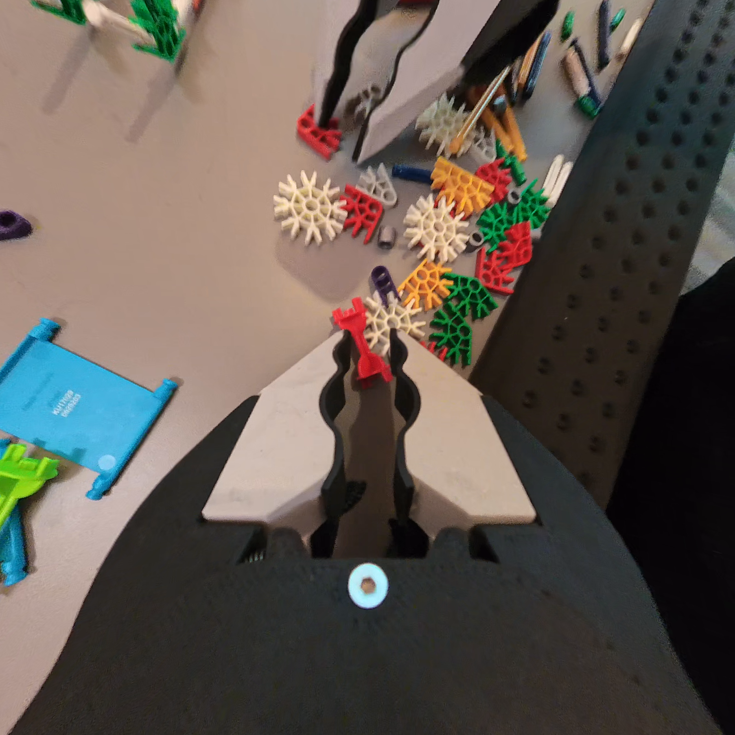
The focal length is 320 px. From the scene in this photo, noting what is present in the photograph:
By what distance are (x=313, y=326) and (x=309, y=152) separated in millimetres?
98

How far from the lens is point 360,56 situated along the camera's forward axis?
0.616 ft

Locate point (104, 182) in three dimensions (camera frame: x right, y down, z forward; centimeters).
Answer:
(-12.4, -8.7, 14.9)

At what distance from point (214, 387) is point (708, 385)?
247 millimetres

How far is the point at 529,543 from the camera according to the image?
5.8 cm

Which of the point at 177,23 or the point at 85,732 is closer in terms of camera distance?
the point at 85,732

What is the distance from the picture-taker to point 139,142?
0.15 meters

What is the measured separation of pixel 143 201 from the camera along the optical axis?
6.01 inches

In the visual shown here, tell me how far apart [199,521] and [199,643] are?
2.3 cm

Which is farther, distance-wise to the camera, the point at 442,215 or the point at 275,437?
the point at 442,215

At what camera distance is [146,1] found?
0.13m

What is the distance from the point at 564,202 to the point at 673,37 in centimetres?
16.1

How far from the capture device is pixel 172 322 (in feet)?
0.49

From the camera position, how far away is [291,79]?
0.18 meters

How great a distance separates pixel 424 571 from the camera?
0.167ft

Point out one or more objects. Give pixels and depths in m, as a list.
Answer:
- black perforated mat (626,274): 0.191 m
- white snowflake connector (391,319): 0.172 m

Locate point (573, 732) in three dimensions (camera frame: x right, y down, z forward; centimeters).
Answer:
(2.4, 4.2, 3.7)
